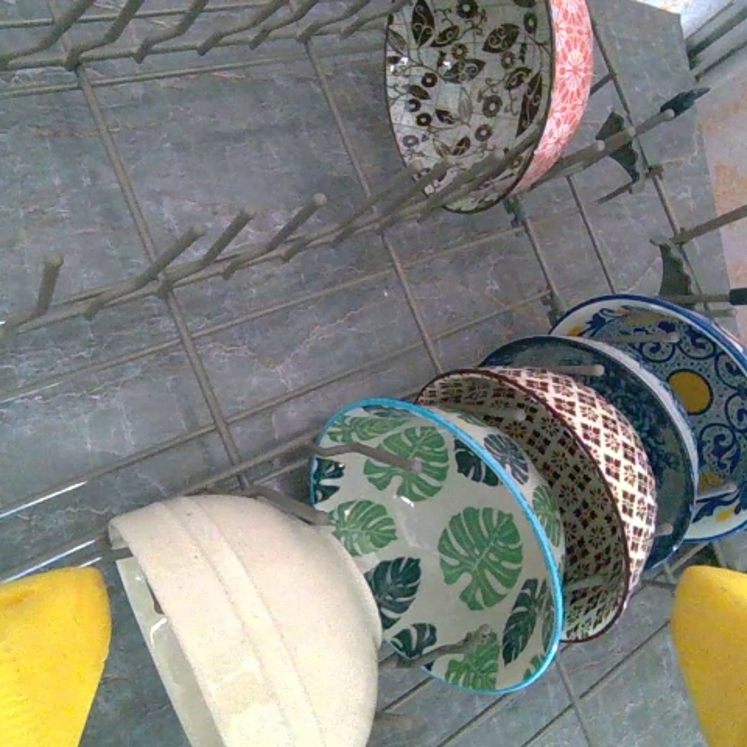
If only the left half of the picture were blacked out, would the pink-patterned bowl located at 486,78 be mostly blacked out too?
No
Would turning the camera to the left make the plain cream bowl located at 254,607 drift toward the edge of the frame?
No
